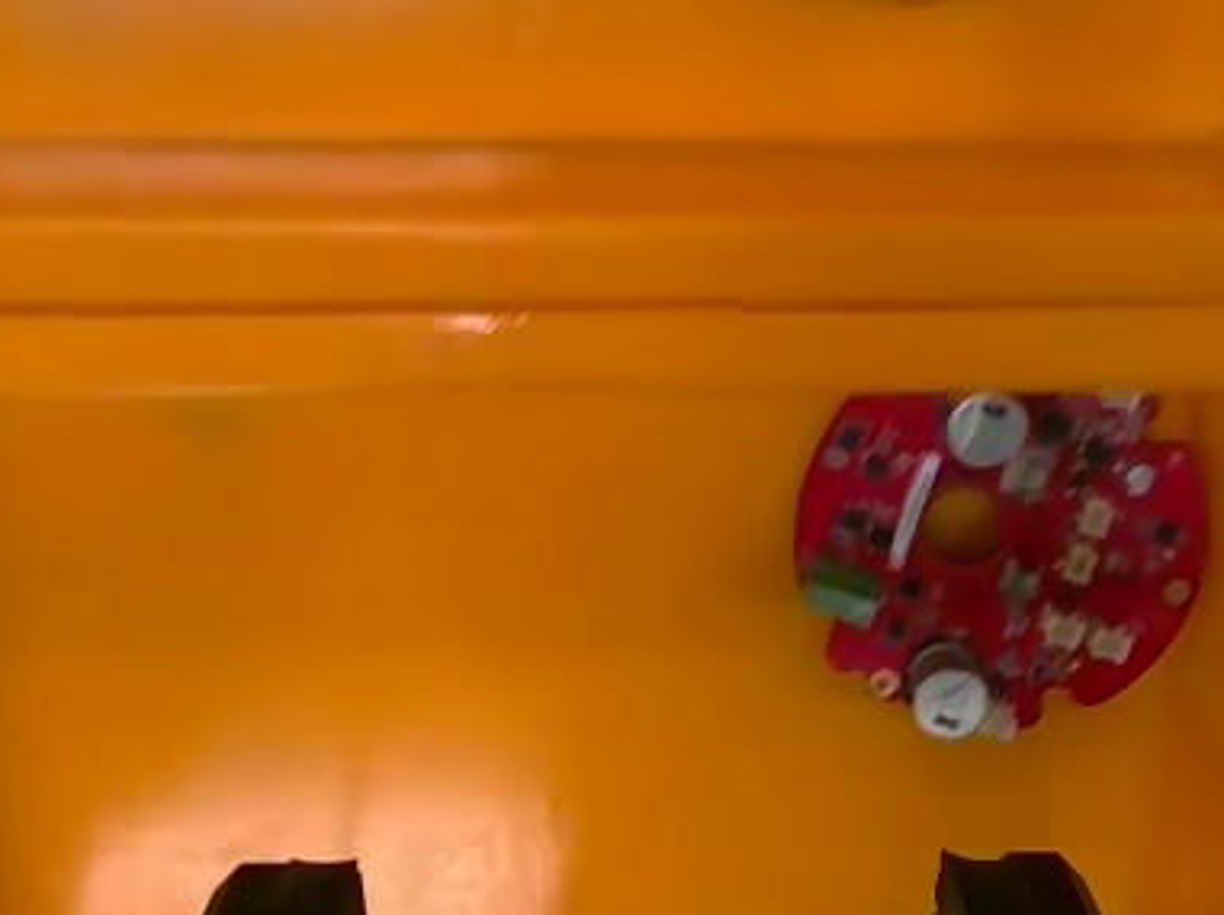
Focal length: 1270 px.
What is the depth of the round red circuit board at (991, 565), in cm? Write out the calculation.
Real span ≈ 9.0 cm
Opposite edges: (798, 565), (1203, 565)
Span in the image = 1203 - 798 = 405 px
Depth = focal length · real span / span in the image = 1270 · 9.0 / 405 = 28.2 cm
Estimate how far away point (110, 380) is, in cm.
21.5
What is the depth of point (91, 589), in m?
0.29
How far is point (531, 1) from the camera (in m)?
0.26
